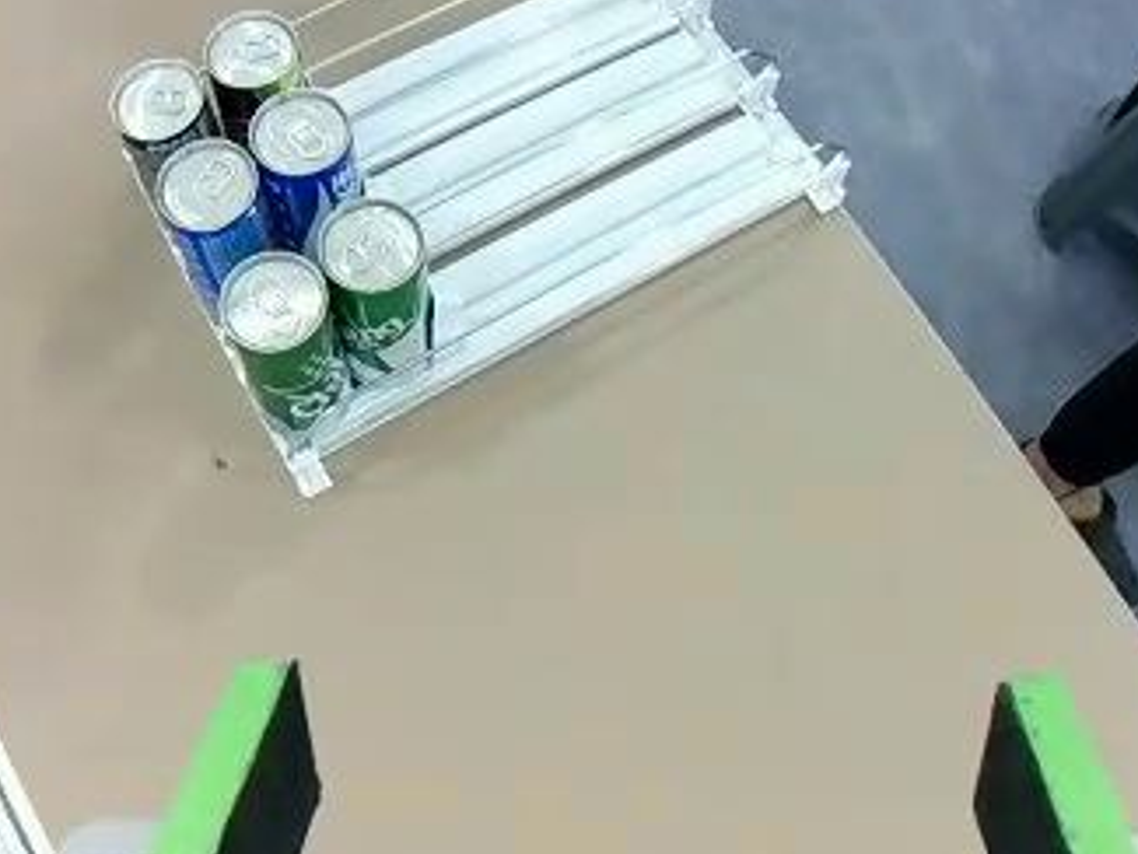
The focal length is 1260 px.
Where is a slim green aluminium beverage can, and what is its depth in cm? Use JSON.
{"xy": [365, 246], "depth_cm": 59.1}
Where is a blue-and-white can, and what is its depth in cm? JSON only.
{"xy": [211, 187], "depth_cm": 59.3}
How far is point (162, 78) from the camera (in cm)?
63.4
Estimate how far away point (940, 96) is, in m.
1.918
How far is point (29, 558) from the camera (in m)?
0.655
